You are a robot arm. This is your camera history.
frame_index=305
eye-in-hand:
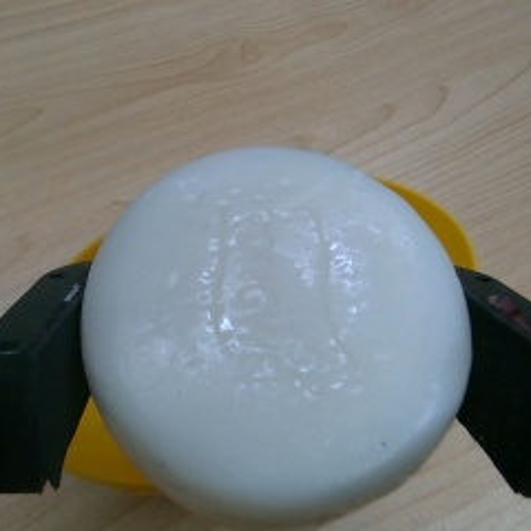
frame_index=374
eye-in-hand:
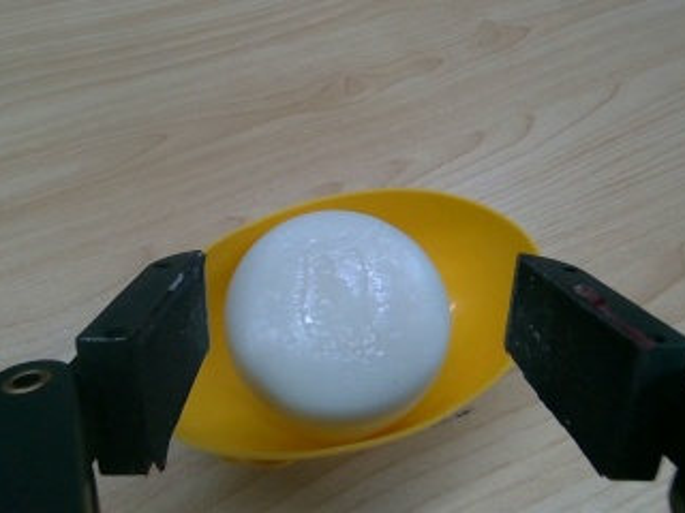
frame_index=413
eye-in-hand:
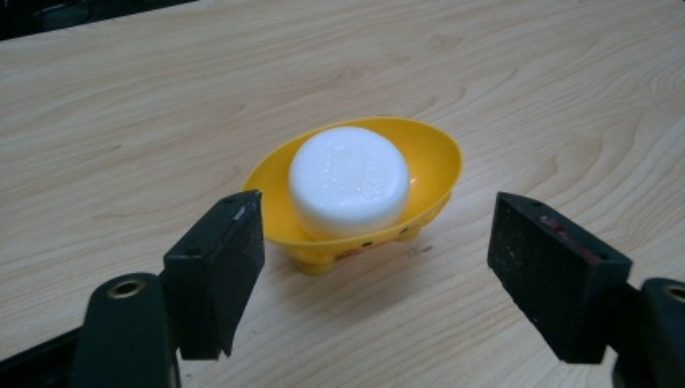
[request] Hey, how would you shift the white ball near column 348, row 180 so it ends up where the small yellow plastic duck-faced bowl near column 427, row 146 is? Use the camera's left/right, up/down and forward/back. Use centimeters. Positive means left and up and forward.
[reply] -4.9, 2.2, 3.6
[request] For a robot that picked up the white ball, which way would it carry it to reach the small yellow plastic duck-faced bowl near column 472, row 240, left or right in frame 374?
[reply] right
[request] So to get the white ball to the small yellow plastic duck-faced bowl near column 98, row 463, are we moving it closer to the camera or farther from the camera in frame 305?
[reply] farther
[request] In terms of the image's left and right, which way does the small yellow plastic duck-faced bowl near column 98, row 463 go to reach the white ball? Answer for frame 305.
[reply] right
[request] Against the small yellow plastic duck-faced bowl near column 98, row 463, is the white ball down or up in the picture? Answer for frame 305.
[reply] up
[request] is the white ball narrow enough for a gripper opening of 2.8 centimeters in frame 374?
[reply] no
